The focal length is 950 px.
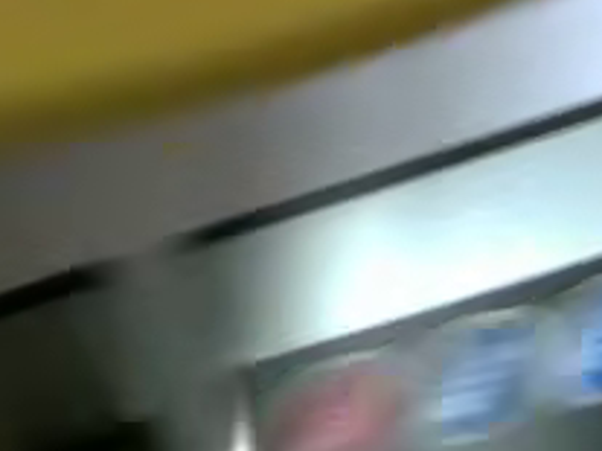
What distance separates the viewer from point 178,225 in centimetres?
8.6

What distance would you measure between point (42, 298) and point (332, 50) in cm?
3.5

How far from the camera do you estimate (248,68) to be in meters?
0.09

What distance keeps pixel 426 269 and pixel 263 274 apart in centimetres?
1.6

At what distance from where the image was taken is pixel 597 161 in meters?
0.10

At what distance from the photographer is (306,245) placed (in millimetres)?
91

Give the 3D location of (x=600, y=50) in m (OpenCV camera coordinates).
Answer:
(0.026, -0.016, 0.095)

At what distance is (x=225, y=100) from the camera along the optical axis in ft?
0.28

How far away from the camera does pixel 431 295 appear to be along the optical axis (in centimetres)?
9.6

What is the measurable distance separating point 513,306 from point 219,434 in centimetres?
3.1

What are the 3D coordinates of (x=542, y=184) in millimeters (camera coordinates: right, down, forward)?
(22, -4, 96)

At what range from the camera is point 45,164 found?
8.2cm

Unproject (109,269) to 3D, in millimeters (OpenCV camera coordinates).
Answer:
(-18, 4, 86)

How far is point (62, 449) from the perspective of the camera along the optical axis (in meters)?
0.09

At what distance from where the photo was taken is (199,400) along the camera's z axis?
3.61 inches

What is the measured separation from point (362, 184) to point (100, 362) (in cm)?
2.9
